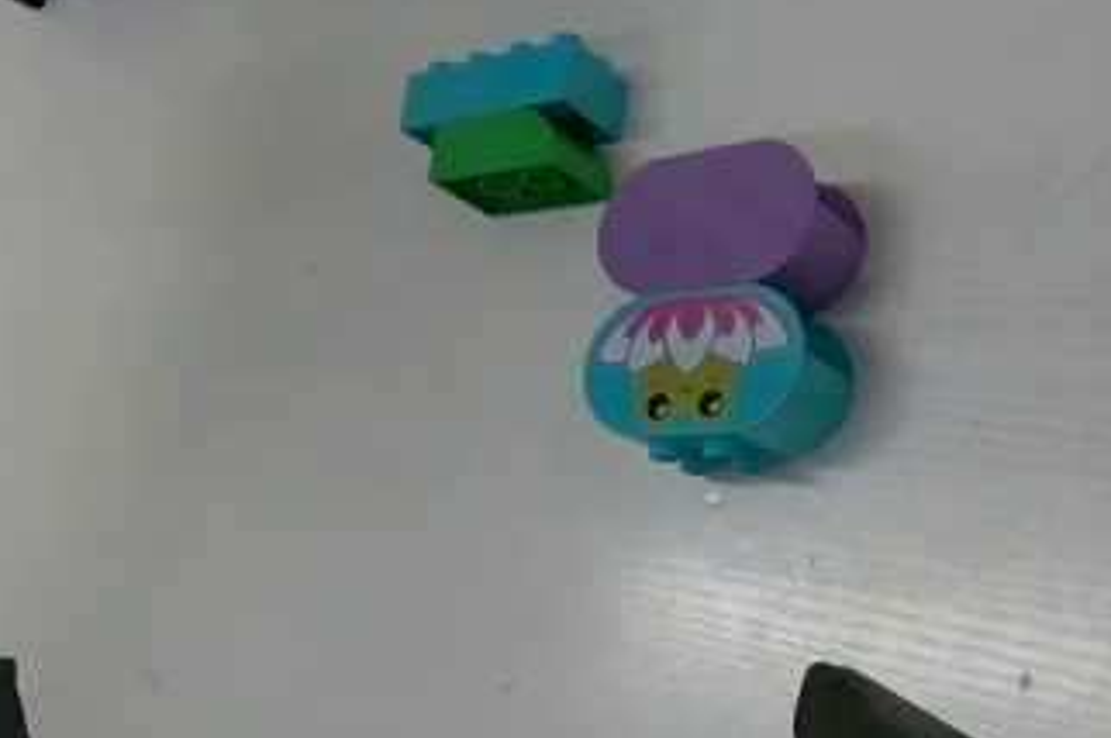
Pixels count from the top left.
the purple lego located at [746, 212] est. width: 37 millimeters.
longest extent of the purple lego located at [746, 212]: 66 millimeters.
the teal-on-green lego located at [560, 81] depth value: 387 millimeters.
